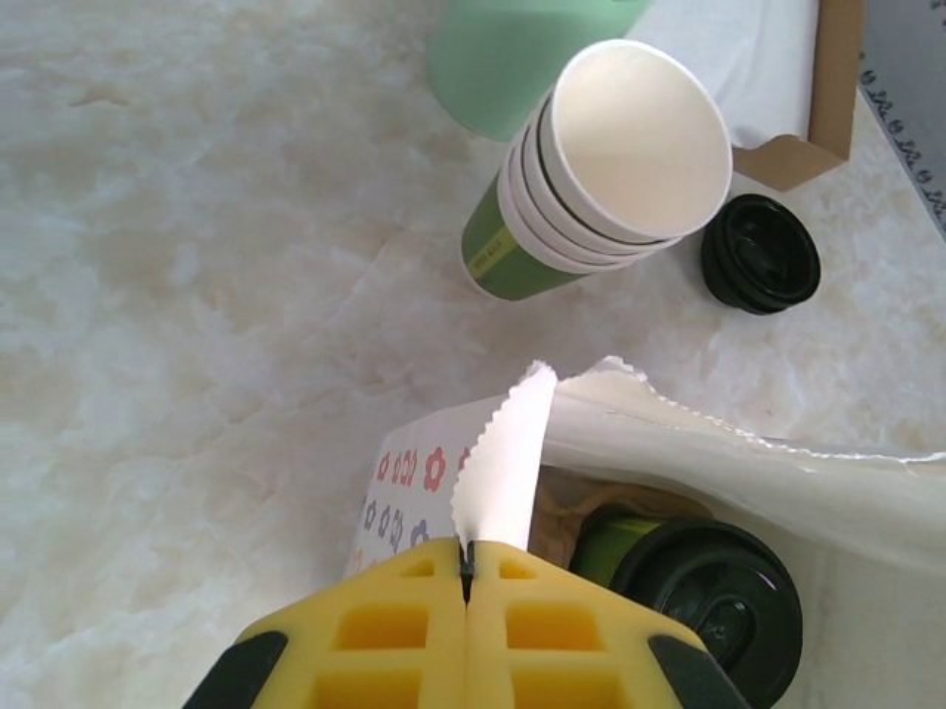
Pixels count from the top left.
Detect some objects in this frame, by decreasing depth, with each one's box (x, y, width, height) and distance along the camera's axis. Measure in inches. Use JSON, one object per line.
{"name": "white tissue paper", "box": [627, 0, 192, 149], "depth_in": 18.3}
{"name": "brown cardboard box", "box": [735, 0, 130, 191], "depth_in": 17.5}
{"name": "black plastic lid", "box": [702, 193, 118, 122], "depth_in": 17.0}
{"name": "light green container", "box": [427, 0, 223, 142], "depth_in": 13.3}
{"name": "stacked paper cup", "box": [461, 40, 271, 260], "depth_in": 11.4}
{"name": "green cup with black lid", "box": [569, 510, 234, 199], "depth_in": 9.8}

